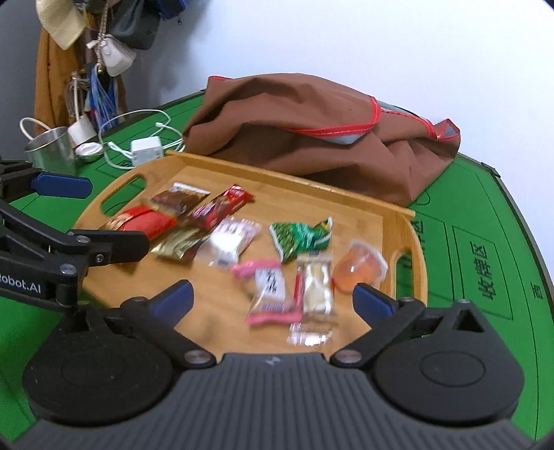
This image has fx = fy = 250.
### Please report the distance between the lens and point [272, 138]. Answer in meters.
Close to 0.34 metres.

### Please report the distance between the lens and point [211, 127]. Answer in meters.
Close to 0.35 metres.

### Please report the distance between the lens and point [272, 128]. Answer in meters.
Close to 0.33 metres.

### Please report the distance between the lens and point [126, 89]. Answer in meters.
Close to 1.01 metres.

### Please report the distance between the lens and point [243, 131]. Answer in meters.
Close to 0.34 metres.

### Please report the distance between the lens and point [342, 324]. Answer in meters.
Close to 0.21 metres.

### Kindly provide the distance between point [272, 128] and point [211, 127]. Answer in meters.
It's about 0.09 metres.

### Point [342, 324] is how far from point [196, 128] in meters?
About 0.34 metres, straight-line.

